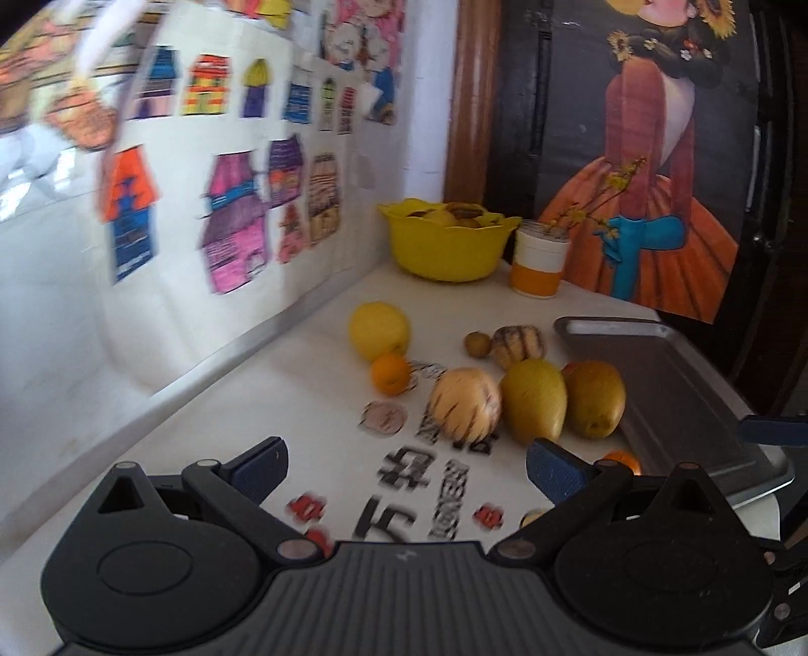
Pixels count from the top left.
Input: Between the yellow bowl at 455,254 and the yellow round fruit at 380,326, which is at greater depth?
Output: the yellow bowl
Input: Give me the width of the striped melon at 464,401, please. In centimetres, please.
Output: ~5.0 centimeters
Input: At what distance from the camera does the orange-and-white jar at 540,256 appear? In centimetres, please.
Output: ~49.5 centimeters
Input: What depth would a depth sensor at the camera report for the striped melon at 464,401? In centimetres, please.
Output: ~23.9 centimeters
